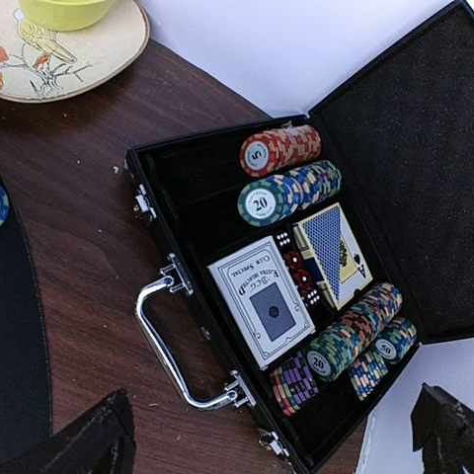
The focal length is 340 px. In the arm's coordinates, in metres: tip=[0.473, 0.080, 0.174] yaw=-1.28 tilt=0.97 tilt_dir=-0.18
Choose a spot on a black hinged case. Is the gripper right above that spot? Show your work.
Black hinged case: pixel (444, 178)
Where the gripper would land: (153, 386)
Gap right in the picture ≈ 0.209 m
Gap up in the picture ≈ 0.174 m
Picture right, in the arm's axes = (cos(yaw), sin(yaw)) = (cos(-1.28), sin(-1.28)) = (0.287, -0.958)
Picture up, in the arm's axes = (-sin(yaw), cos(yaw)) = (0.958, 0.287)
Move = gap right × picture right + gap up × picture up = 0.209 × (0.287, -0.958) + 0.174 × (0.958, 0.287) = (0.227, -0.150) m
Target = tip + move = (0.473, 0.080) + (0.227, -0.150) = (0.700, -0.070) m
Length of the move = √(0.227² + (-0.150)²) = 0.272 m
Lined up (within 0.02 m)? 0.272 ≥ 0.02, so no
